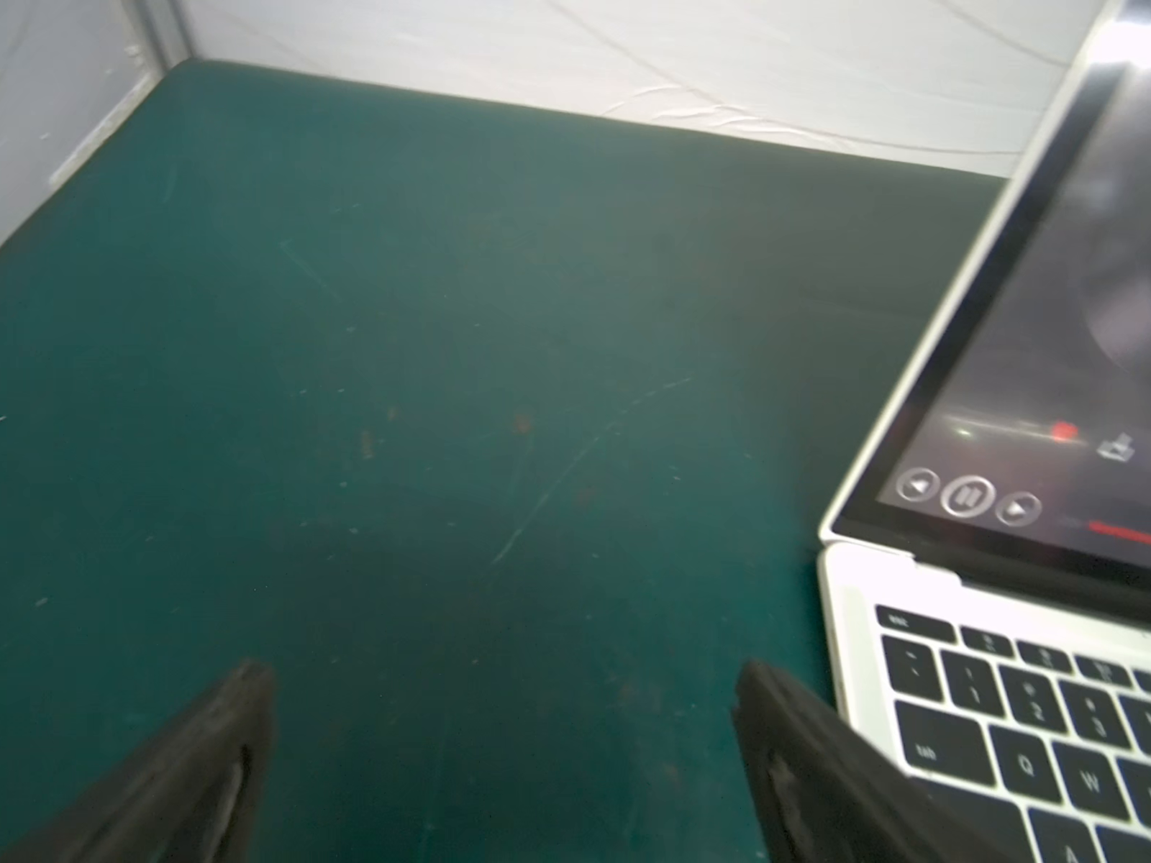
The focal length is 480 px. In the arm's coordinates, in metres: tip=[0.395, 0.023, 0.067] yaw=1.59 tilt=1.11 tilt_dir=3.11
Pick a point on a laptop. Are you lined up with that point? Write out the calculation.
Laptop: pixel (1014, 526)
Where the gripper would land if lowered straight down: (488, 727)
Error right in the picture ~ 0.177 m
Error up in the picture ~ 0.053 m
Picture right, in the arm's axes = (cos(yaw), sin(yaw)) = (cos(1.59), sin(1.59)) = (-0.019, 1.000)
Picture up, in the arm's axes = (-sin(yaw), cos(yaw)) = (-1.000, -0.019)
Move = error right * picture right + error up * picture up = 0.177 * (-0.019, 1.000) + 0.053 * (-1.000, -0.019) = (-0.056, 0.176) m
New position = tip + move = (0.395, 0.023) + (-0.056, 0.176) = (0.339, 0.199) m
Distance to move = sqrt((-0.056)**2 + 0.176**2) = 0.185 m
Lined up (within 0.02 m)? 0.185 >= 0.02, so no
